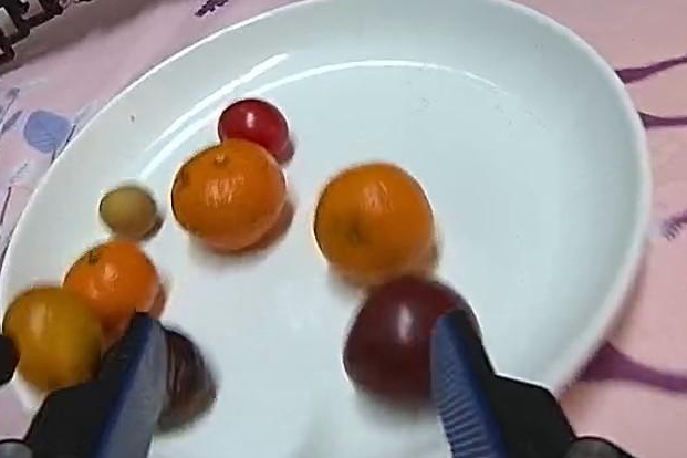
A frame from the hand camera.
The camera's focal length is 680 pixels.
[INFO] estimated width of the large round orange mandarin @ <230, 195> (cm): 4
[INFO] farther item, the dark purple round fruit @ <396, 320> vs the smaller orange citrus @ <113, 274>: smaller orange citrus
[INFO] lens-to-large round orange mandarin @ <230, 195> distance (cm): 25
